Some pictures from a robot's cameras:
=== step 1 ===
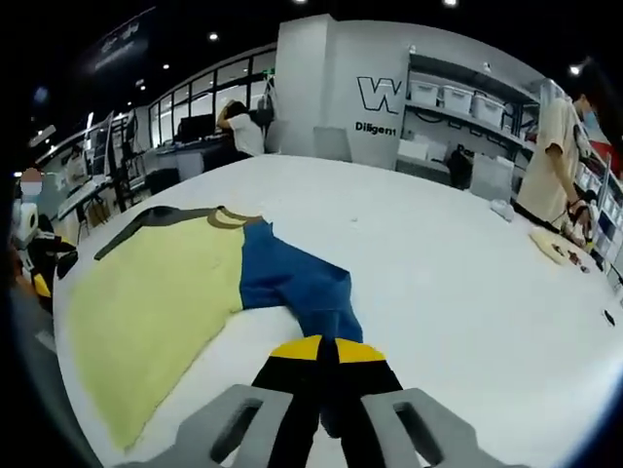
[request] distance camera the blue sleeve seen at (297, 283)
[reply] 246 mm from the camera.
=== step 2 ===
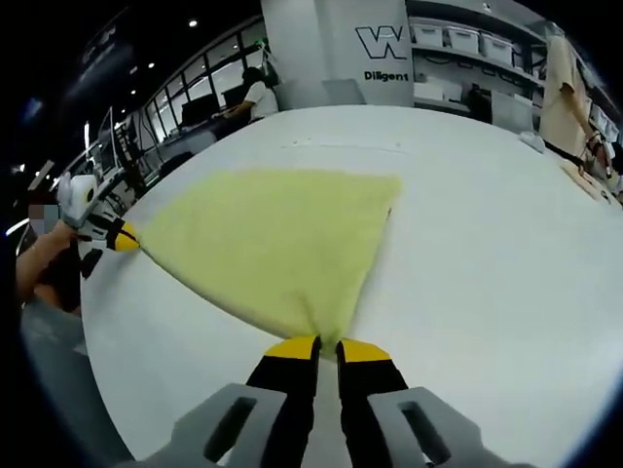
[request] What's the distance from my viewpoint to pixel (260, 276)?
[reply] Roughly 164 mm from the viewpoint.
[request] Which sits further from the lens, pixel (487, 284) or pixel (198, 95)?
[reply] Pixel (198, 95), it's more distant.
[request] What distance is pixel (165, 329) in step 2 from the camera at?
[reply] I'd say 142 mm.
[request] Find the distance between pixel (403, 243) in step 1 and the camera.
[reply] It's roughly 362 mm from the lens.
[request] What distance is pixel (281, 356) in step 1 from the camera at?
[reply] 84 mm, roughly.
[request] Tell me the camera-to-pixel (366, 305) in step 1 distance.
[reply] Maybe 240 mm.
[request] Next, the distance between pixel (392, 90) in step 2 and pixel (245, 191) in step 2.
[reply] Approximately 2445 mm.
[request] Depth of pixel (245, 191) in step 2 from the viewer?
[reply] The depth is 283 mm.
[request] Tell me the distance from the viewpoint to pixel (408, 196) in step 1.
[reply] Looks like 588 mm.
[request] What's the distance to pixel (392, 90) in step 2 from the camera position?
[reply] 1779 mm.
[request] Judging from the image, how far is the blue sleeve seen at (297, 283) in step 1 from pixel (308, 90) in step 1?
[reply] ~2482 mm
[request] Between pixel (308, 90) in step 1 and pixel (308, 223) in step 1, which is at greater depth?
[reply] The farther one is pixel (308, 90) in step 1.
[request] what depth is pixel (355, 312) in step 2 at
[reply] Roughly 138 mm.
